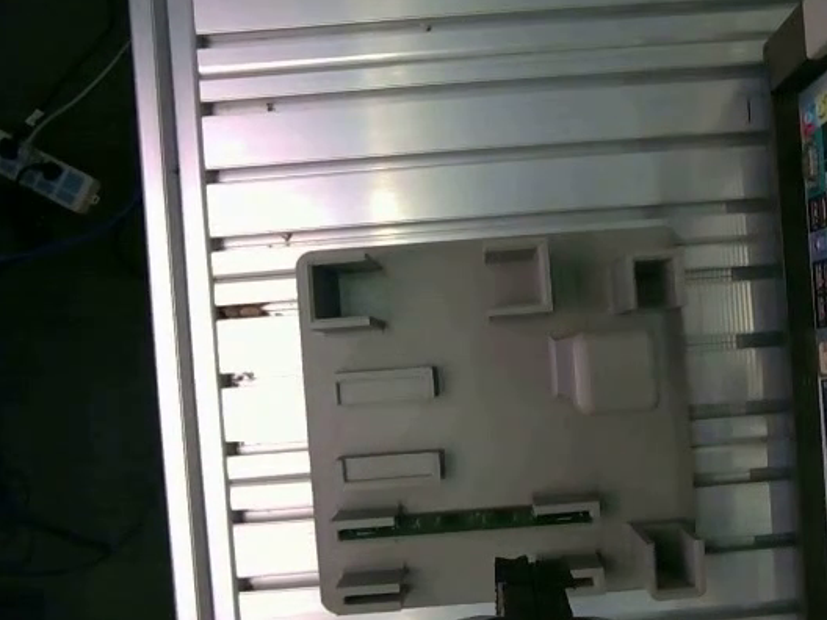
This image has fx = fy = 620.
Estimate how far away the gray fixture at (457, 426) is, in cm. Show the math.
Physical size ≈ 21.7 cm
Edge pixels: (308, 437), (688, 410)
Size in the image = √((688 - 308)² + (437 - 410)²) = 381 px
Distance from the camera = focal length · physical size / size in the image = 620 · 21.7 / 381 = 35.3 cm
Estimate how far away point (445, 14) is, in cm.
36.0
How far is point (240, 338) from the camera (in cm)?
35.9
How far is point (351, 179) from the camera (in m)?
0.359
